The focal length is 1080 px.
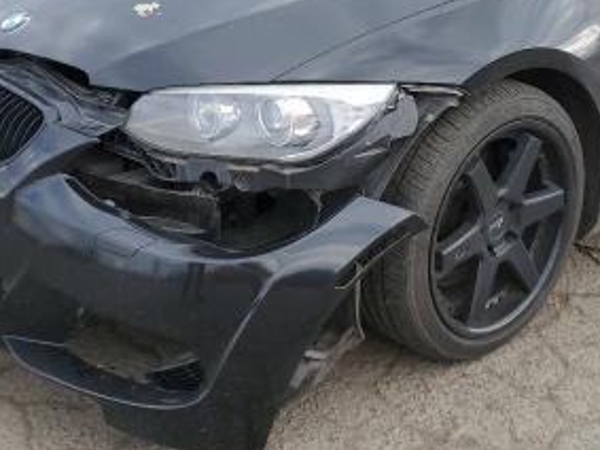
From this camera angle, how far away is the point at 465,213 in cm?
260

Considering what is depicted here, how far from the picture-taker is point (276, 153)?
2186 millimetres

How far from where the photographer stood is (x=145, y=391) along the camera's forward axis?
2320 millimetres

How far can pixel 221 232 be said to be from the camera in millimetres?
2217

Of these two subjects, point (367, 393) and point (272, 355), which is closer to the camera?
point (272, 355)

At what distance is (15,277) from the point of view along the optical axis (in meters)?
2.36

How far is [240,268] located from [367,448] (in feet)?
2.02

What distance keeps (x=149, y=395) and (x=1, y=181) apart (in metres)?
0.54

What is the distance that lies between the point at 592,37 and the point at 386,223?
84cm

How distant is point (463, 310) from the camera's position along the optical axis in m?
2.71

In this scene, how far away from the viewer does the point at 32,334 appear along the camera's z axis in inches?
94.7

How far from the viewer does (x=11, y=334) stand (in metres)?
2.44

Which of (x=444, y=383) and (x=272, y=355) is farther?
(x=444, y=383)

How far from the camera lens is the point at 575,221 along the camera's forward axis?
2.83 m

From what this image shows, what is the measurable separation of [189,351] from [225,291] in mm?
171

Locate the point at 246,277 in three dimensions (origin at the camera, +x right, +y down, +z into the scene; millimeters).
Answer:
(-100, 99, 2155)

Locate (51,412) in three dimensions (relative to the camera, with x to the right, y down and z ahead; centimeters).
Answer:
(-57, 43, 266)

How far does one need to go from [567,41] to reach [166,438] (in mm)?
1308

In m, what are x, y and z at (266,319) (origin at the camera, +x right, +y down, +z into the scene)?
(-0.06, 0.18, 2.18)

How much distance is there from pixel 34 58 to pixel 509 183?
3.77 feet

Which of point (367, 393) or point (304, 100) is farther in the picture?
point (367, 393)
